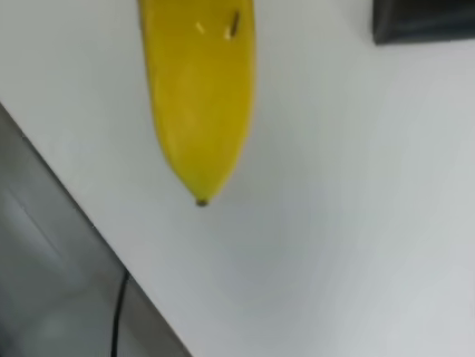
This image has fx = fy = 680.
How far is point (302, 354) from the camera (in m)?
0.381
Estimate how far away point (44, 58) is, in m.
0.365
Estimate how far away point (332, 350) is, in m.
0.380
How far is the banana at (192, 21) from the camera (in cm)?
34.6
